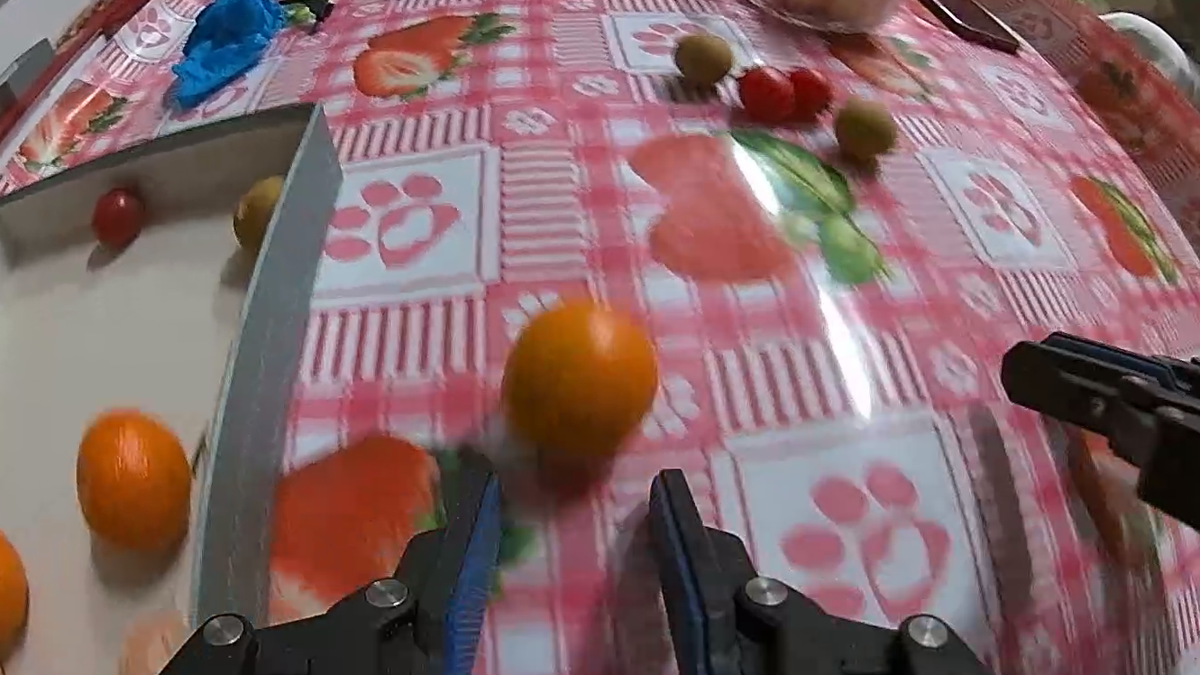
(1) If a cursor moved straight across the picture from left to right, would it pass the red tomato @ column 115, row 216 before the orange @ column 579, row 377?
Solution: yes
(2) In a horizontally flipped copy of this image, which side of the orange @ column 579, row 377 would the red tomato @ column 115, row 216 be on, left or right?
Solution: right
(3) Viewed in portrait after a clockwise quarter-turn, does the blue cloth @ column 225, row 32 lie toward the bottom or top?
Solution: top
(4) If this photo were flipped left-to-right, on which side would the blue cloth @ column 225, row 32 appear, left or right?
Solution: right
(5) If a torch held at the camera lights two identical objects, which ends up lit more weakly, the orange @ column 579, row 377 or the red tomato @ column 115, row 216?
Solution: the red tomato
